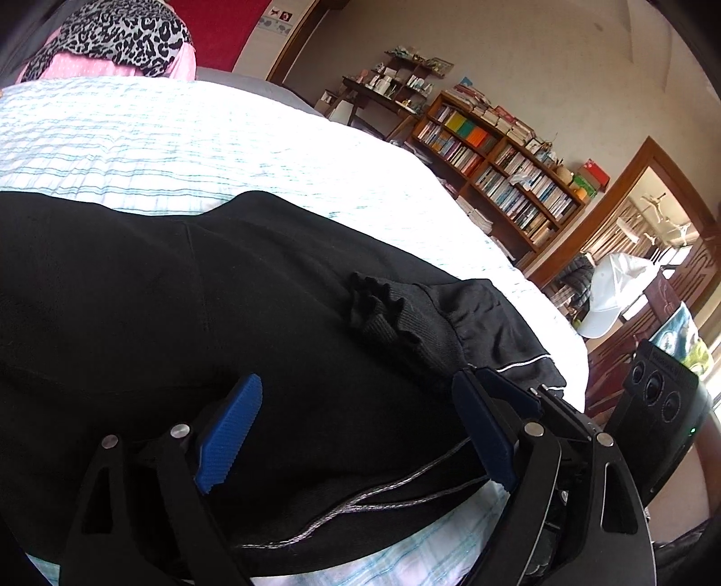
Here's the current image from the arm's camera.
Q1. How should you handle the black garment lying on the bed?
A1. Pinch a fold and lift gently

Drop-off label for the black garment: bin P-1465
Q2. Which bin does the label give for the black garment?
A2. The label says the black garment goes in bin P-1465.

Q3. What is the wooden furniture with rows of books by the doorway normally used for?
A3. Storing books

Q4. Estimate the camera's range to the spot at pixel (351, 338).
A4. Its depth is about 17.5cm.

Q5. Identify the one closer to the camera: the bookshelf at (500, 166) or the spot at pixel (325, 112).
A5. The bookshelf at (500, 166) is nearer.

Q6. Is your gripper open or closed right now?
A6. Your gripper is open, with its two blue-padded fingers apart.

